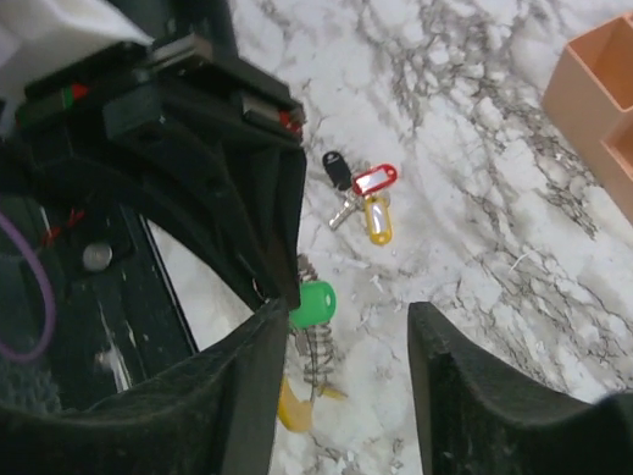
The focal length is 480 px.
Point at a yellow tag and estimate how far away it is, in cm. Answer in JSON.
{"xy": [376, 209], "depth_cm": 46.9}
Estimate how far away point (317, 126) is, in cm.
51.2
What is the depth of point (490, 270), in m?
0.45
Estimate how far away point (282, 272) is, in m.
0.23
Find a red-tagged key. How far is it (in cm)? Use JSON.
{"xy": [382, 176], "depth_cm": 48.2}
